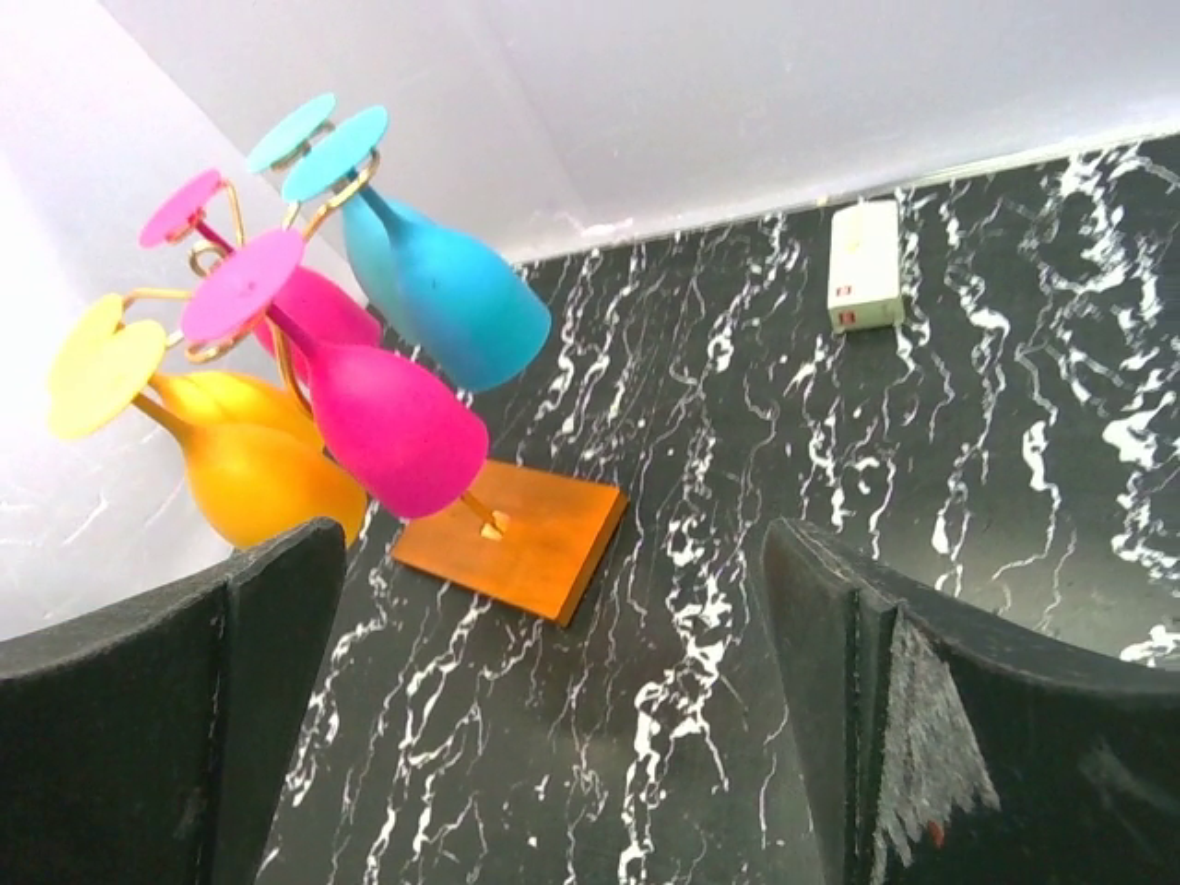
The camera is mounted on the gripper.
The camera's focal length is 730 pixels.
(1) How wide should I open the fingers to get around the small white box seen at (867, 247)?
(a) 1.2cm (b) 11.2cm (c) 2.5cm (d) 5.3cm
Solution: d
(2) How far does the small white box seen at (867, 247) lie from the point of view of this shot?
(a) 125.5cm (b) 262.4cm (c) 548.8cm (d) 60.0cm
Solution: d
